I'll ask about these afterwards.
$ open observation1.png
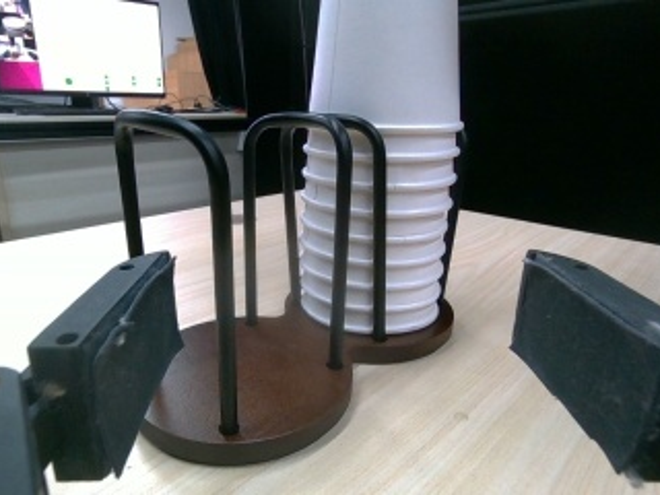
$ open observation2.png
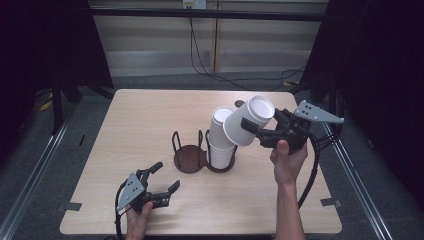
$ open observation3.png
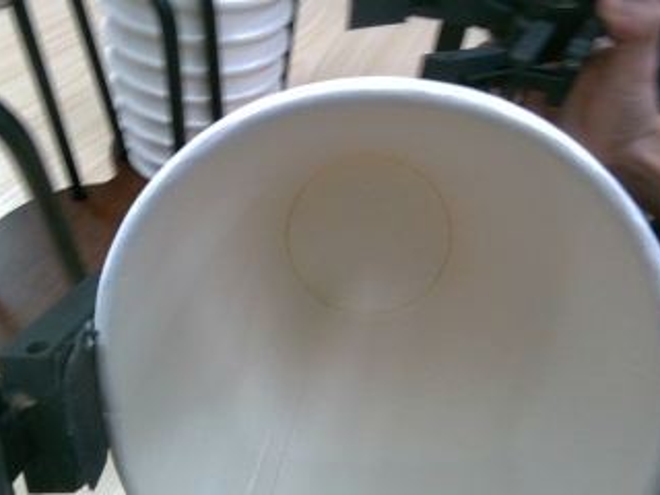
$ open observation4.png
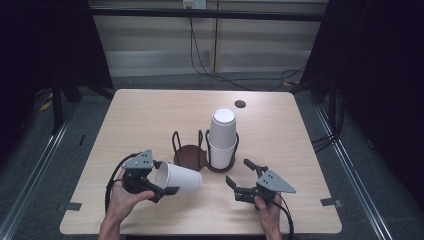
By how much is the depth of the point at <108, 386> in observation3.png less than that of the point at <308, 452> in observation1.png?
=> 116 millimetres
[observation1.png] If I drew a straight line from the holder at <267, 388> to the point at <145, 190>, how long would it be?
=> 1562 millimetres
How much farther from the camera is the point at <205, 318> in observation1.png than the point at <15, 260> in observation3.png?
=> 99 millimetres
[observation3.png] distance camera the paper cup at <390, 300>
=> 125 millimetres
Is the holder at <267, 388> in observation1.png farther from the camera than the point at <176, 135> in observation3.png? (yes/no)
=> Yes
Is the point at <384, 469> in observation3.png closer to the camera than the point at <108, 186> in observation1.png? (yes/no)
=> Yes
